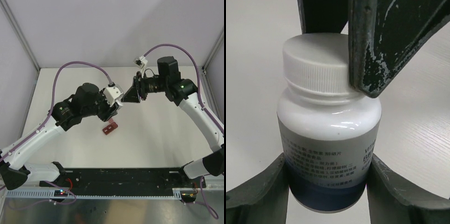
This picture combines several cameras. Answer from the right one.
**Question:** How wide must the gripper open to fit around the small white pill bottle near (328, 116)? Reply in plain English.
**Answer:** Somewhere near 1.9 inches.

**Question:** In this picture, how far from the camera is the small white pill bottle near (328, 116)? Reply in plain English.
**Answer:** Roughly 3.6 inches from the viewpoint.

**Question:** Work out how long the small white pill bottle near (328, 116) is. Reply in plain English.
**Answer:** around 3.8 inches

